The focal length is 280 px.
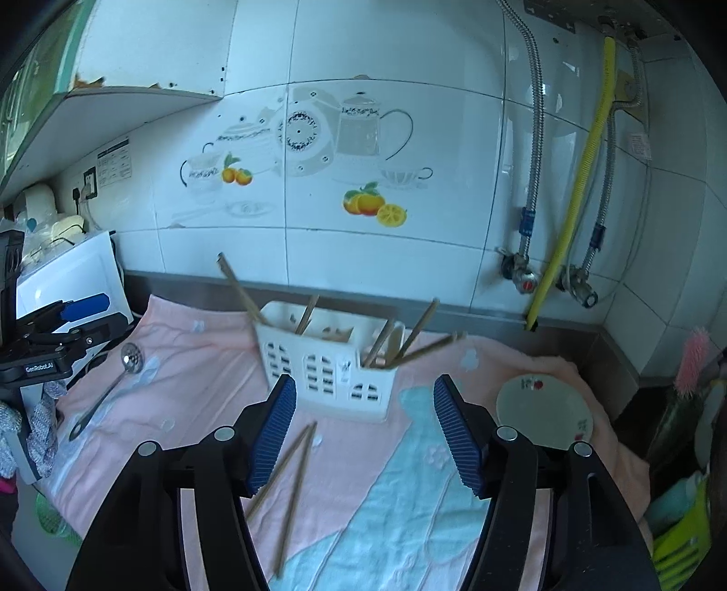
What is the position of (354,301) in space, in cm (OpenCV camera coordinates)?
(-1.3, -1.4, 47.1)

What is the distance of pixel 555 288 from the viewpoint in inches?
16.45

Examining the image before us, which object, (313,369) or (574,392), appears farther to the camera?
(574,392)

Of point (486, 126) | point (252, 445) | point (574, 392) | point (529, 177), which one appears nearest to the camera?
point (252, 445)

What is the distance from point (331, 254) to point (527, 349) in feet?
1.307

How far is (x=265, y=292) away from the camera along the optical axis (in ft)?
1.596

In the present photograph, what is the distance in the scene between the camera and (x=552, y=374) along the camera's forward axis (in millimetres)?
422

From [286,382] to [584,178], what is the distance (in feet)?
1.411

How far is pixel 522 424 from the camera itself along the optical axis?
0.366 m

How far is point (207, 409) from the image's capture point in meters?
0.371

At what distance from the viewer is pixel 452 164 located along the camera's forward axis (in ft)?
1.166

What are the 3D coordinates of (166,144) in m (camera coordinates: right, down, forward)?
(-0.385, -0.323, 0.377)

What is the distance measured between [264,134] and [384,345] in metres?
0.378

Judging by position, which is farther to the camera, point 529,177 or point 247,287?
point 247,287

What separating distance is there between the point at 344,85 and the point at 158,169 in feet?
1.321

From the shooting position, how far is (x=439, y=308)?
0.463 meters

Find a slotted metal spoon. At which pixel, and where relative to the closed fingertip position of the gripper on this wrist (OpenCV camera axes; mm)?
[131,358], offset (-450, 60, 272)

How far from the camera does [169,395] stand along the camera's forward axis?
37.6cm
